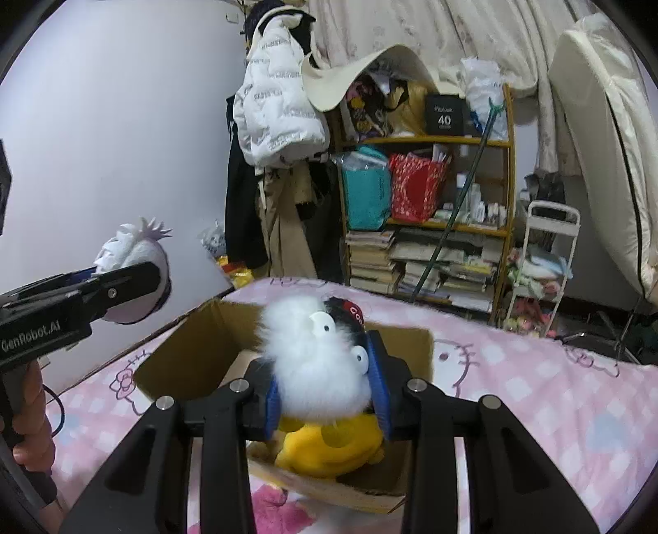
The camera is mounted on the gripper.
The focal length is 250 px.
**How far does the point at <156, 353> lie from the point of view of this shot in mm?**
200 mm

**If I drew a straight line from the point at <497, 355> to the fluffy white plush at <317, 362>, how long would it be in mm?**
333 mm

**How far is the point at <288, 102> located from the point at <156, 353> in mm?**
799 mm

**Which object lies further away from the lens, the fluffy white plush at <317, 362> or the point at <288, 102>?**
the point at <288, 102>

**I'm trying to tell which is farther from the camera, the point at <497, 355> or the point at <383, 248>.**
the point at <383, 248>

